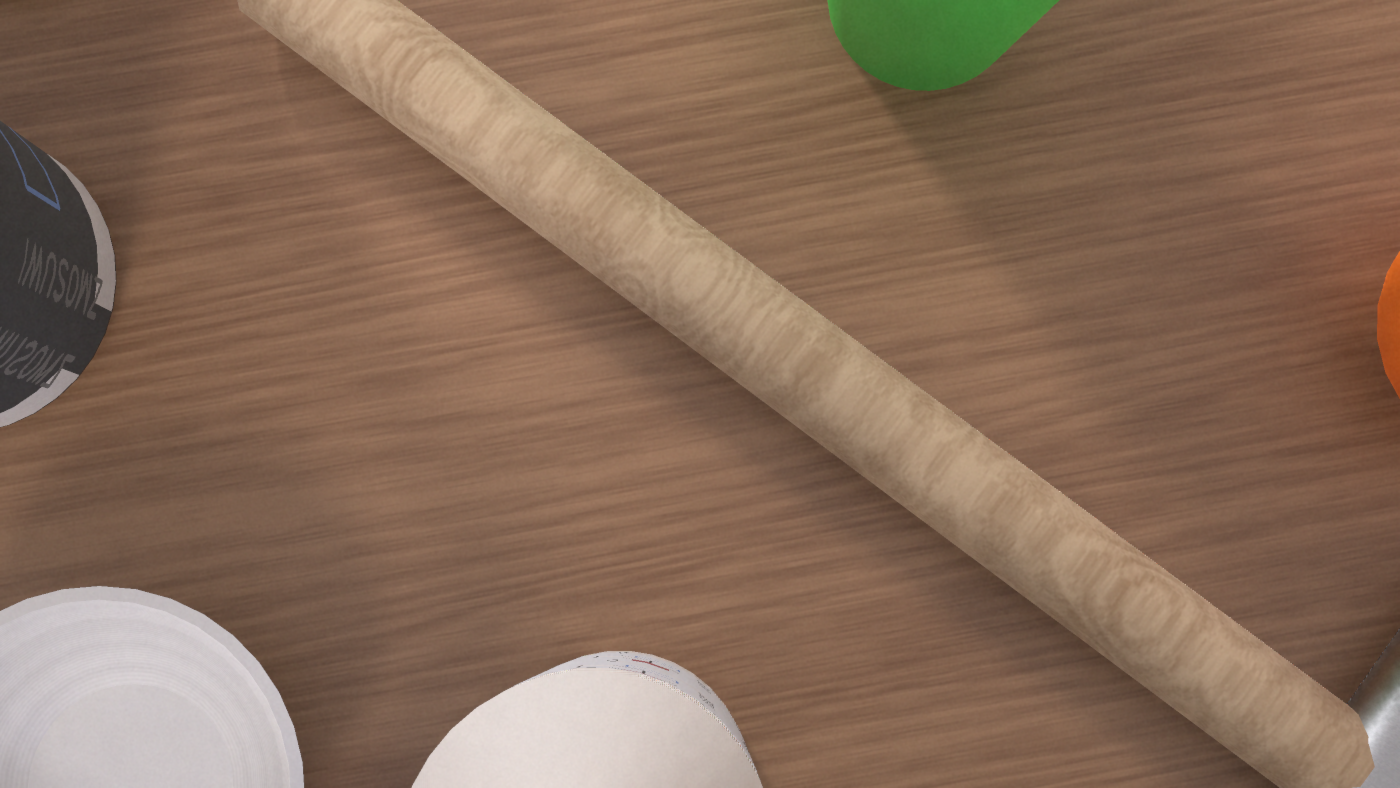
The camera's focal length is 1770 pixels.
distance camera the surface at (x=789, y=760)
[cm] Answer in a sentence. The distance from the camera to the surface at (x=789, y=760) is 42.2 cm.
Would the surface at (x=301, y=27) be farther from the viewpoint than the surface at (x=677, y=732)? Yes.
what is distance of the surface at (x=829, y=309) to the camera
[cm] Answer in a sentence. The estimated depth of the surface at (x=829, y=309) from the camera is 43.5 cm.
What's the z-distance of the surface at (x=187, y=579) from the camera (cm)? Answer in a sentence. The camera sees the surface at (x=187, y=579) at a depth of 42.6 cm.
